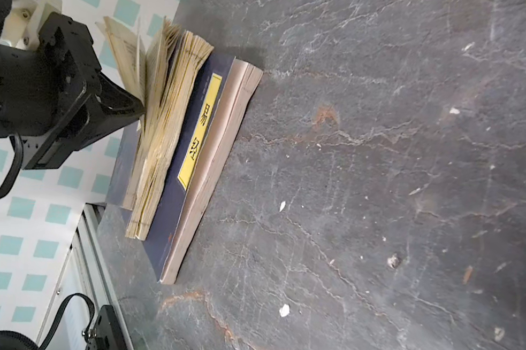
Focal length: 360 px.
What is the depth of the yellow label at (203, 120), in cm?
28.4
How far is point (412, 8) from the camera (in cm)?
18.7
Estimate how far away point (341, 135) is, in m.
0.207
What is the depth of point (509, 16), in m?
0.151
